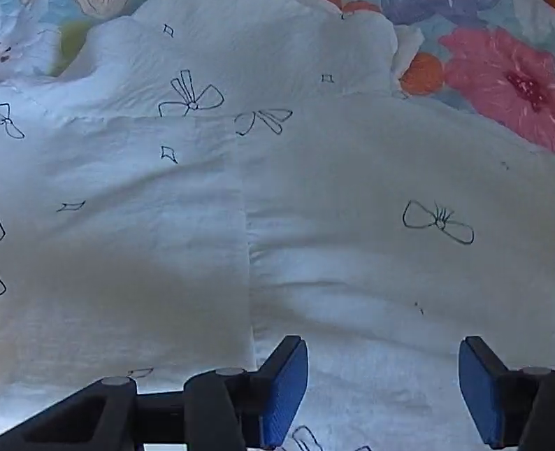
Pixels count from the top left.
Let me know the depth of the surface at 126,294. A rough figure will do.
22 centimetres.

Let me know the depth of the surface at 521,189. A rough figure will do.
31 centimetres.

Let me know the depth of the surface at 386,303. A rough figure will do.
23 centimetres.

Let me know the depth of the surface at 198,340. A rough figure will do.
22 centimetres.

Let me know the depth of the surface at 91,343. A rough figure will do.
21 centimetres.

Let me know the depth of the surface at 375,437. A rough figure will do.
19 centimetres.

